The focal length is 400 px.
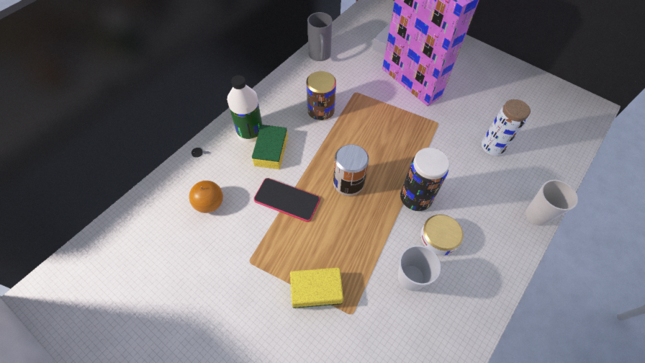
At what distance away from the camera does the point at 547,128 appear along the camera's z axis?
3.411 ft

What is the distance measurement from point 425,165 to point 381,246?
0.205 m

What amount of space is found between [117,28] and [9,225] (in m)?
0.498

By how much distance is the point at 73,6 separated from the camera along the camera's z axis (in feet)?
2.420

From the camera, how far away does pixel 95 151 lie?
0.956 m

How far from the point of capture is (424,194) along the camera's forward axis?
0.837m

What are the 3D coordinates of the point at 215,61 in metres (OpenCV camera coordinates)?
(-0.303, -0.339, 1.120)

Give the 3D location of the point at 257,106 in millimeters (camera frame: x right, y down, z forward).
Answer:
(-153, -175, 928)

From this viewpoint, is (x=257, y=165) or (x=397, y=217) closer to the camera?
(x=397, y=217)

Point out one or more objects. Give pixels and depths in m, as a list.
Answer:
- cup [417,267]: 0.835 m
- jar [424,178]: 0.794 m
- can [321,95]: 0.960 m

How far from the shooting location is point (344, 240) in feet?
2.852

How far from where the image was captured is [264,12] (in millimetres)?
1174

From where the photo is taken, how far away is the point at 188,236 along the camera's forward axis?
34.33 inches

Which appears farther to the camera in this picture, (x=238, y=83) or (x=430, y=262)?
(x=238, y=83)

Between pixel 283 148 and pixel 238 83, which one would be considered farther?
pixel 283 148

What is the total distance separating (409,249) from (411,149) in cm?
31.0

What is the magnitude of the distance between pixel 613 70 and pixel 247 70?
1026mm

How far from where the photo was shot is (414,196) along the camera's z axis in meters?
0.855
